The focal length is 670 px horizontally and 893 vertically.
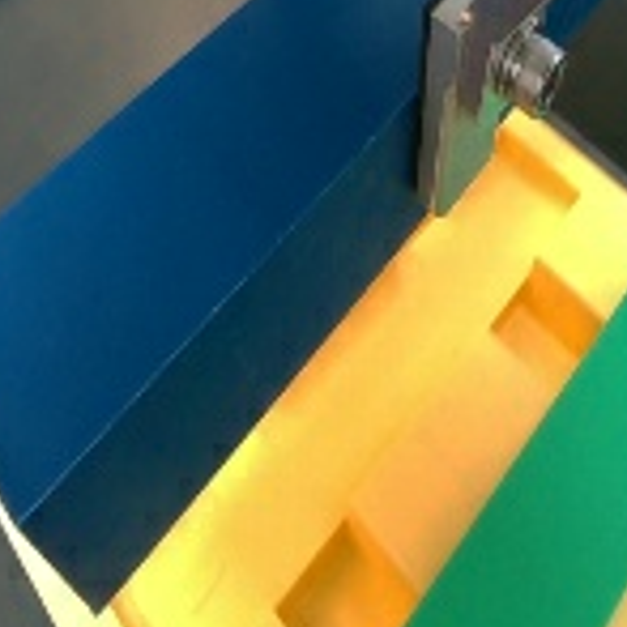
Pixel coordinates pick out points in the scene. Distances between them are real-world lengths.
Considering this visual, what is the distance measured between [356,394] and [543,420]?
2.68 inches

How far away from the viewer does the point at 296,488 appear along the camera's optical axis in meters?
0.224

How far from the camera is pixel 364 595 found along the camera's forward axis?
222 millimetres

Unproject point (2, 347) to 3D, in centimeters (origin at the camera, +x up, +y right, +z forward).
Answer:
(-0.4, -4.4, 9.7)

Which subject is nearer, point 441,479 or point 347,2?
point 347,2

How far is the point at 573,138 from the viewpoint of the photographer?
34.4 cm

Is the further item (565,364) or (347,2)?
(565,364)

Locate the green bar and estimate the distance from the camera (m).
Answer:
[595,505], 0.183 m

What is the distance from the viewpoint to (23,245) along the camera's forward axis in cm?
10.4

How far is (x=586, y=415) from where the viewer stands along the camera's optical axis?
0.194 metres

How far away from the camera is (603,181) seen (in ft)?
0.869

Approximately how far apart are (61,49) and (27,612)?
0.231 m

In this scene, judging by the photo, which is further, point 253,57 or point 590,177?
point 590,177

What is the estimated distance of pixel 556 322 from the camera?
0.258 metres

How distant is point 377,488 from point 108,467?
13.1 centimetres

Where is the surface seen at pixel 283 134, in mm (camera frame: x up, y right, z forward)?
(23, -5, 112)

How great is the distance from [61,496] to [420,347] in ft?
0.560

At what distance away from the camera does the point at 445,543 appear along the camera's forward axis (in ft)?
0.678
